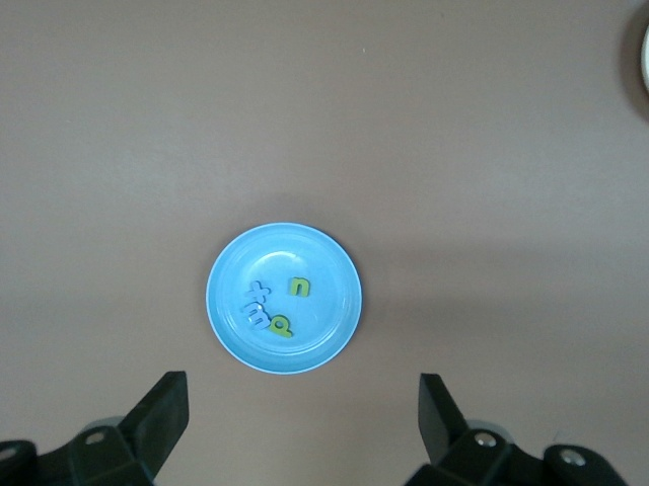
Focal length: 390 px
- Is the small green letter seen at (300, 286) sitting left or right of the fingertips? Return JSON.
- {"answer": "left"}
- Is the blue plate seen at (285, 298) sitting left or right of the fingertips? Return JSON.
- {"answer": "left"}
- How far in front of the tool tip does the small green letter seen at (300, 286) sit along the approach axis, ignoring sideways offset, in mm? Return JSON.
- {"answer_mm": 358}
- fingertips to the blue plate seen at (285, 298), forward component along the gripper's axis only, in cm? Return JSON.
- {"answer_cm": 35.8}
